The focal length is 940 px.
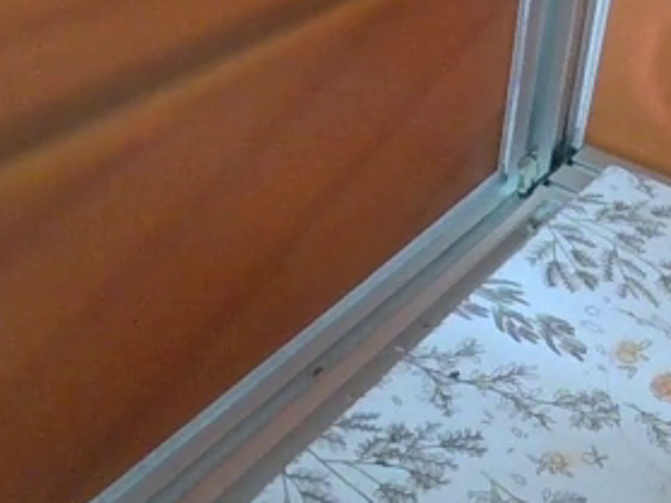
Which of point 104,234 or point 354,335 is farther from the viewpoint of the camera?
point 354,335

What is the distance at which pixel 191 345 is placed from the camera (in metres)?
0.405

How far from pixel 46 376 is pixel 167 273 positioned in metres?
0.058

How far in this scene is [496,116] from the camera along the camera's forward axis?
1.839 feet

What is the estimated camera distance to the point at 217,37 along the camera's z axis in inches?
13.69

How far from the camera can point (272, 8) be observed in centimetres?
36.4

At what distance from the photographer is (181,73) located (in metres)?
0.339

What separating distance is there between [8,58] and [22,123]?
0.021m

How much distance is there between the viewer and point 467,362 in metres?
0.397

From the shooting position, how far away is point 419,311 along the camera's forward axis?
1.424ft

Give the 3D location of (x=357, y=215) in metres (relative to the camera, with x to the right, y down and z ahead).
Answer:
(0.012, -0.017, 0.472)

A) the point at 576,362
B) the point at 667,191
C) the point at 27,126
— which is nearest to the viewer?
the point at 27,126

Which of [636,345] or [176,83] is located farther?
[636,345]

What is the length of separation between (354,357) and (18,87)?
0.188m

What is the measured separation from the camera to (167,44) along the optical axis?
329 millimetres

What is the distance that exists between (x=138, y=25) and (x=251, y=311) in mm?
153

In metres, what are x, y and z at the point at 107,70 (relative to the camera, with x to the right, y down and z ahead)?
(-0.069, -0.056, 0.314)

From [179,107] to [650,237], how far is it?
25.3 centimetres

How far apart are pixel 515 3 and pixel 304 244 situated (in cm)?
19.5

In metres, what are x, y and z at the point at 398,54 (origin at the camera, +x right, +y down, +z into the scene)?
(0.030, -0.092, 0.447)

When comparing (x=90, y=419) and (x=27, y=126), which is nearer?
(x=27, y=126)

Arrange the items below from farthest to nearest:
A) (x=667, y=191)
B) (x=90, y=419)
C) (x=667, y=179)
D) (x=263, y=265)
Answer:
(x=667, y=179)
(x=667, y=191)
(x=263, y=265)
(x=90, y=419)

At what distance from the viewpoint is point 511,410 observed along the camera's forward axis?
375 mm
